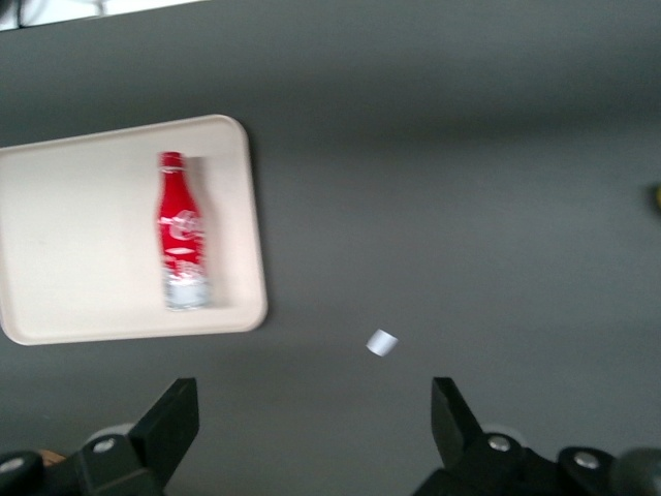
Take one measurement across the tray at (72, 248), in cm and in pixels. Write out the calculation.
Actual size ≈ 26.5 cm
Opposite edges: (118, 130), (136, 338)
Apparent size = √((136 - 118)² + (338 - 130)²) = 209 px
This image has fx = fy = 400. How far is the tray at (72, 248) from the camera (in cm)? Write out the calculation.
Distance = focal length · actual size / apparent size = 400 · 26.5 / 209 = 50.7 cm
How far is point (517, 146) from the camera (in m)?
0.447
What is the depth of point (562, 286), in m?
0.448
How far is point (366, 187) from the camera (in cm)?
46.9
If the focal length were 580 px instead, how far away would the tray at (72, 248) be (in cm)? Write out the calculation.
Distance = focal length · actual size / apparent size = 580 · 26.5 / 209 = 73.5 cm
